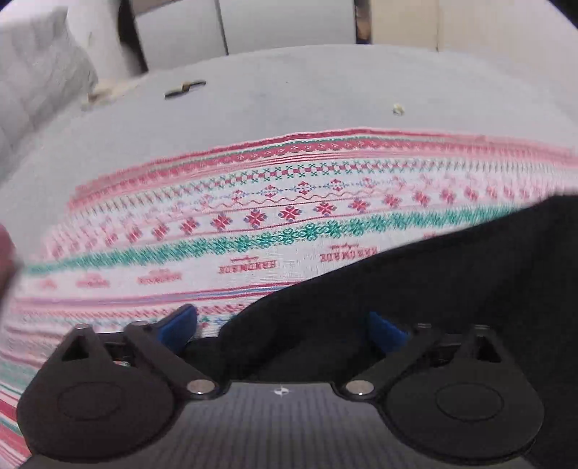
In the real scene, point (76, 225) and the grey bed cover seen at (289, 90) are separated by 0.336m, point to point.
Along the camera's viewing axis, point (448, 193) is 0.178m out.
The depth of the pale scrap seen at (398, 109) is 0.281m.
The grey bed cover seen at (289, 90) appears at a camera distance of 0.355m.
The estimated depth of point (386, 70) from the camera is 0.420m.
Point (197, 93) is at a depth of 0.422m.
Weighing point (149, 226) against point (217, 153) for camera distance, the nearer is point (149, 226).
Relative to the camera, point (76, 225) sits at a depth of 0.210m.
